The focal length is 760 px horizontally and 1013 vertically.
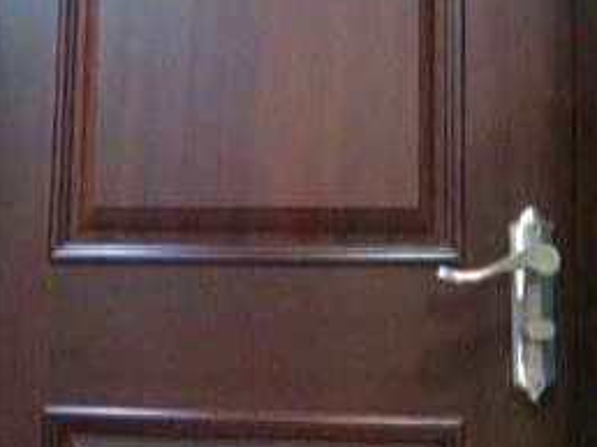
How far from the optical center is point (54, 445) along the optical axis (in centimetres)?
77.7

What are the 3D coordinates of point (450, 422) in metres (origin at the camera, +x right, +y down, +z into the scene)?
(0.154, 0.155, 0.791)

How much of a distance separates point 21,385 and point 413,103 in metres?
0.48

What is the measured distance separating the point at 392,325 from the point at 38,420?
1.271 ft

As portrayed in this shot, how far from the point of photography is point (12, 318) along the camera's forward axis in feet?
2.63

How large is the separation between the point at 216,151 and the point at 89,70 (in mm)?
163

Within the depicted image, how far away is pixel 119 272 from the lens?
814 mm

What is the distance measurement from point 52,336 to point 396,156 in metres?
0.40

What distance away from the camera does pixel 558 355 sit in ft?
2.62

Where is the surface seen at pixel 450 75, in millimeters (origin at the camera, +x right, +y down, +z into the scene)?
(158, -114, 857)

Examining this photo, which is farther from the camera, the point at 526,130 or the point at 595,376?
the point at 526,130

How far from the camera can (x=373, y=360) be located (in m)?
0.80

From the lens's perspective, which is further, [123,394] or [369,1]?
[369,1]

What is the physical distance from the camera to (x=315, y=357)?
80.1cm

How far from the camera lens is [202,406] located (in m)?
0.79

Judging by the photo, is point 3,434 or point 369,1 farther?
point 369,1

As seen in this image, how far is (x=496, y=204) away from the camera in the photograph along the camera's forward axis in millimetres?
832

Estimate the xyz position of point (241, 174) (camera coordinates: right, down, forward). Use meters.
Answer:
(-0.063, -0.038, 0.836)

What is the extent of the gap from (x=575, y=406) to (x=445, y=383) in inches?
4.89

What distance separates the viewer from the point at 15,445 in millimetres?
776

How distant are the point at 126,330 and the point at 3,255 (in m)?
0.15
